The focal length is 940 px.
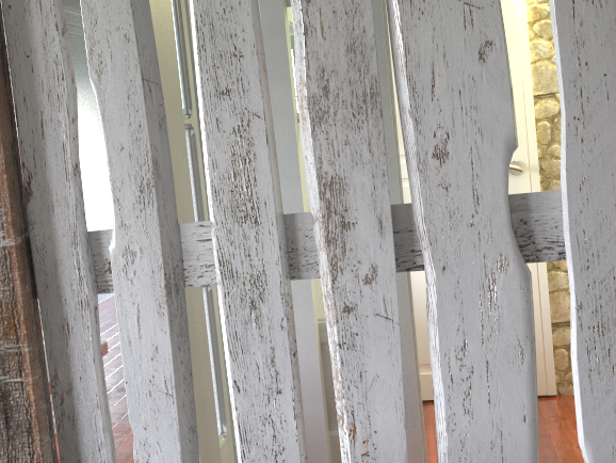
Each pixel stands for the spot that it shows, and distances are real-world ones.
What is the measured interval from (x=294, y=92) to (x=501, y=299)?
2441 millimetres

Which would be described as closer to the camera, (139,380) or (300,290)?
(139,380)

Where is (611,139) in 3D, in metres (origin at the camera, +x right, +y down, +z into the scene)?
(0.49, -0.15, 1.59)

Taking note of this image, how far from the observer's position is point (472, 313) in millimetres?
1648

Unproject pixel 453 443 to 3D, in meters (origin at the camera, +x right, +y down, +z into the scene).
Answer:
(0.25, 0.37, 1.68)

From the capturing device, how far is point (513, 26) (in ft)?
16.2

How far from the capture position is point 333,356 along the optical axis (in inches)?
66.9

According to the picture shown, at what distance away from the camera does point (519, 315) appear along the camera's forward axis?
1638 millimetres

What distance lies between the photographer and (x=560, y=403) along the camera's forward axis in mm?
5027

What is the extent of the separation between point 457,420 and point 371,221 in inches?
14.9

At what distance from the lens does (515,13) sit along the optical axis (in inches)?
194

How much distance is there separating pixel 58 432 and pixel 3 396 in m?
0.13

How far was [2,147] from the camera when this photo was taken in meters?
1.67

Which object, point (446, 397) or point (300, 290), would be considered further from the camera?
point (300, 290)

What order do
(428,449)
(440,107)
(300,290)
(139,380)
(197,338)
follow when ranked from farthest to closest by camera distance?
(428,449)
(300,290)
(197,338)
(139,380)
(440,107)

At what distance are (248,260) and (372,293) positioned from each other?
23 cm

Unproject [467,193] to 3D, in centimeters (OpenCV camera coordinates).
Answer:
(27, -6, 162)

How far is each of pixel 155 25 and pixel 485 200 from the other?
80cm

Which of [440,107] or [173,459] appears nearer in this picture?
[440,107]

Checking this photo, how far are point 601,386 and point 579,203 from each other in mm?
311

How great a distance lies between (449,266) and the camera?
64.7 inches

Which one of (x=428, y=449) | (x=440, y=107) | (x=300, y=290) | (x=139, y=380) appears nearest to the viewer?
(x=440, y=107)

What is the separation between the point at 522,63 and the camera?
4.96 m
